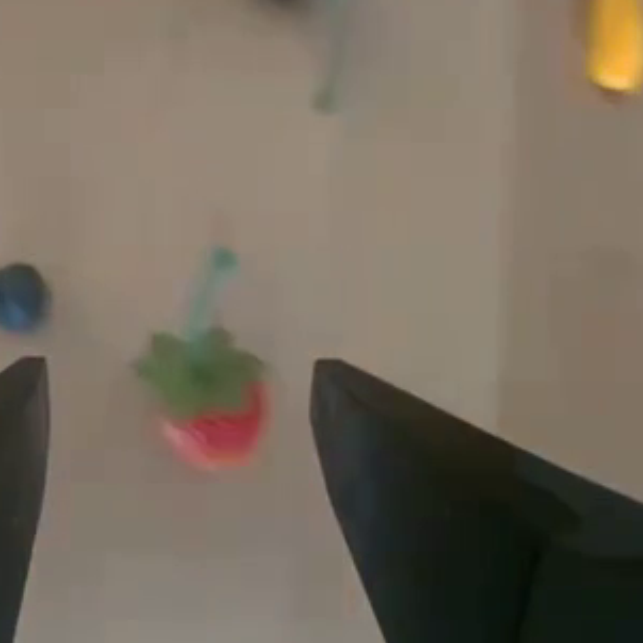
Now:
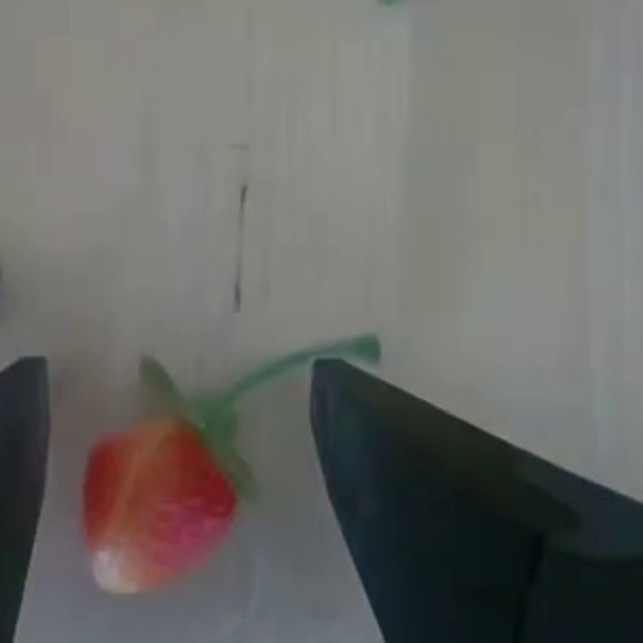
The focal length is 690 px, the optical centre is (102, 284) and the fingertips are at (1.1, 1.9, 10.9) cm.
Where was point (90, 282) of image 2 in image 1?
[114, 299]
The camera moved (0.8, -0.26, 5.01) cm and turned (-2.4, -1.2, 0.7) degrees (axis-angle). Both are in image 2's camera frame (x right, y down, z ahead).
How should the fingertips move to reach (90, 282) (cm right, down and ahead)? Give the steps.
In image 1: (114, 299)
Lens distortion: small
With the camera's turn undone = (114, 299) rotated by (2.4, 1.2, -0.7) degrees = (128, 270)
Disparity in x = 128 - 90 = 38 px
Pixels from centre = 128 - 102 = 26 px
Depth = (focal length * move right - pixels from centre * move ahead) / disparity = (690 * 0.8 - 26 * 5.01) / 38 = (552 - 130.26) / 38 = 421.74 / 38 = 11.1 cm
Right of the camera = (x - centre x) * depth / focal length = (90 - 102) * 11.1 / 690 = -0.2 cm
Down from the camera = (y - centre y) * depth / focal length = (282 - 284) * 11.1 / 690 = 0.0 cm
From the fingertips = (right, down, depth) - fingertips = (-0.2, 0.0, 11.1) - (1.1, 1.9, 10.9) = (-1.3, -1.9, 0.2) cm
Between the fingers? maybe
